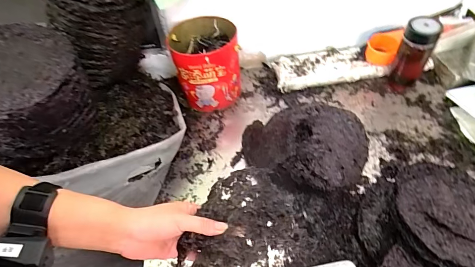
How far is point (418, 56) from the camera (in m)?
0.756
